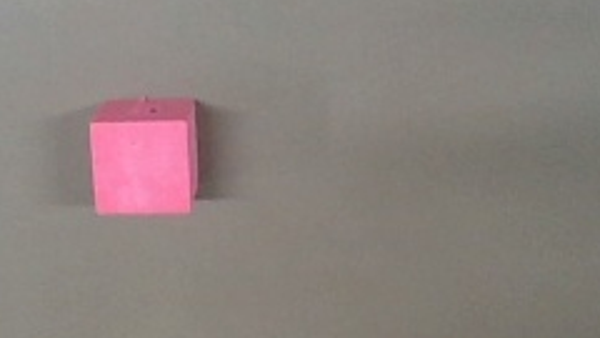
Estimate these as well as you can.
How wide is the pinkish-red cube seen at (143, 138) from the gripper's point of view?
0.063 m
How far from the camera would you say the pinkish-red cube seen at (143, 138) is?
0.591 m
